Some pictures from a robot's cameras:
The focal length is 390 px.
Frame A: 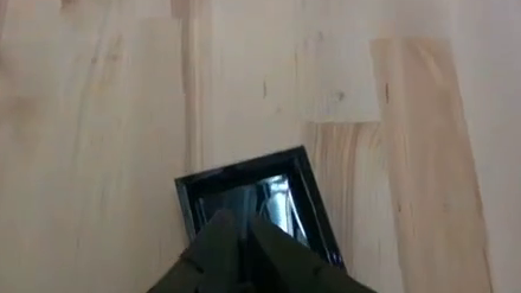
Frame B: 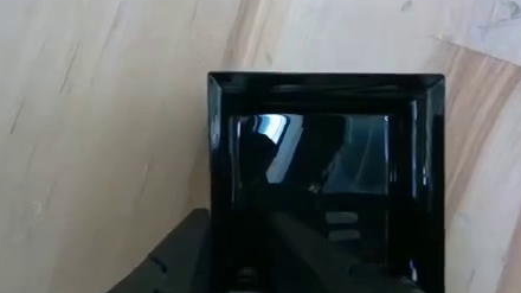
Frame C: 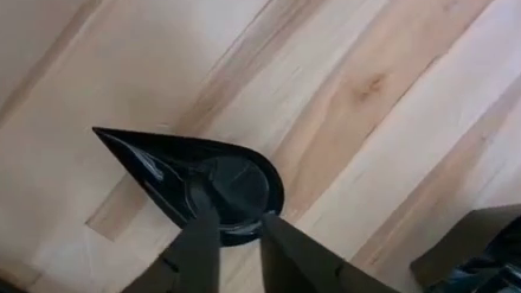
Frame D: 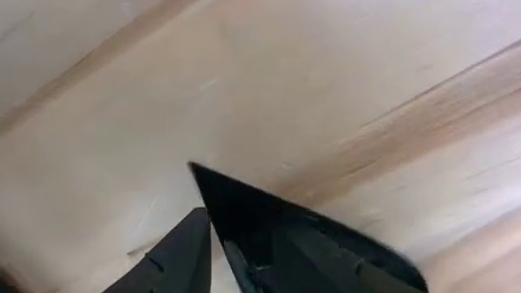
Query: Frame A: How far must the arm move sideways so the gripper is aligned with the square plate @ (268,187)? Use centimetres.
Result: 1.7 centimetres to the right.
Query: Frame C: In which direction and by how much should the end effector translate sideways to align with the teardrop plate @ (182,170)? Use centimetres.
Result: 2.3 centimetres to the left or so.
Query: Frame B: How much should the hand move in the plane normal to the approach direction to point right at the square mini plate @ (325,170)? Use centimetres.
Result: It needs 2.0 centimetres to the right and 1.9 centimetres up.
